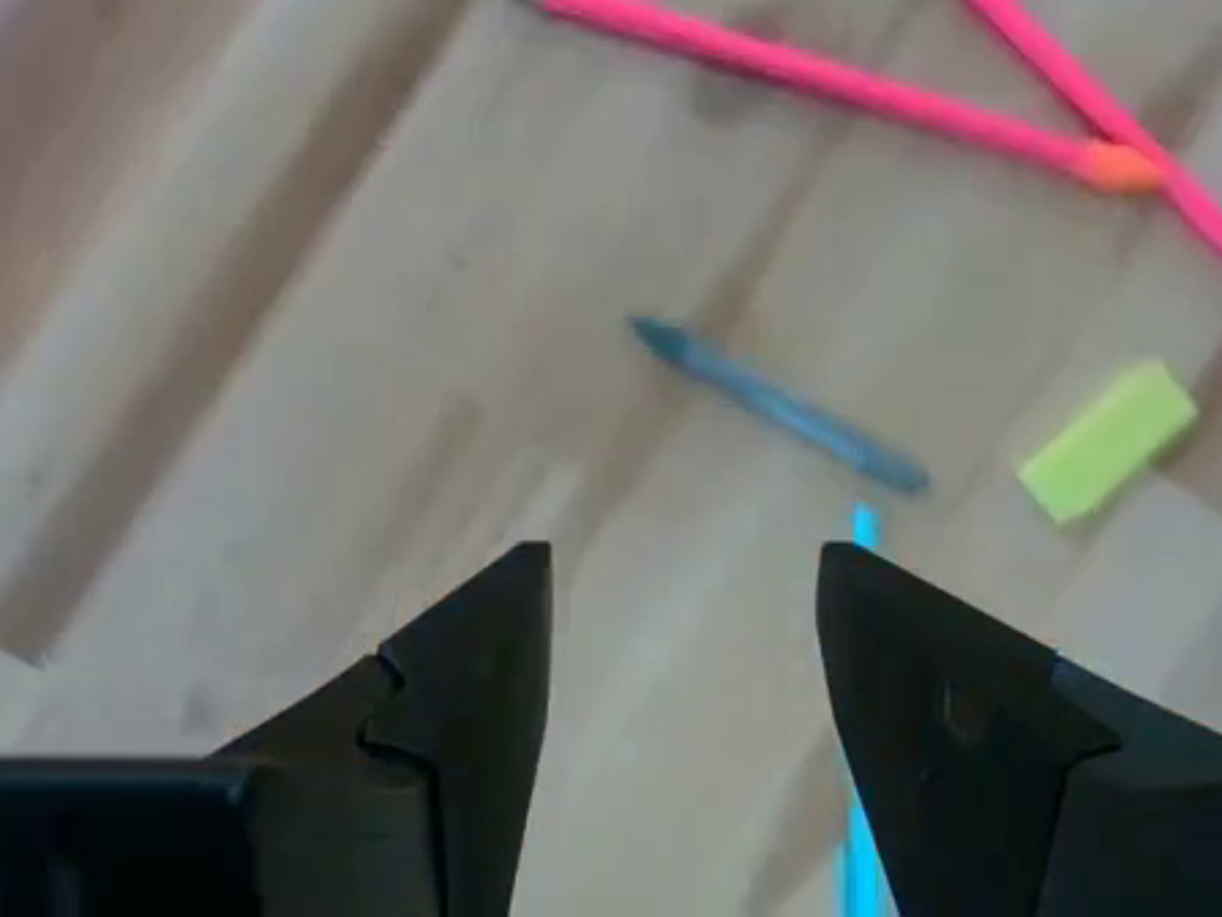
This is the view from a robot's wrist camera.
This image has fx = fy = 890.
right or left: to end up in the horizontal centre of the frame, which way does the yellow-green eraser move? Left
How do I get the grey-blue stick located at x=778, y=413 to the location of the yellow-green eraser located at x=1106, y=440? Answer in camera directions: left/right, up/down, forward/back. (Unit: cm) 9.3 cm to the right, 0.7 cm down, 1.2 cm forward
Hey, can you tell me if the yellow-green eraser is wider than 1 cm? Yep
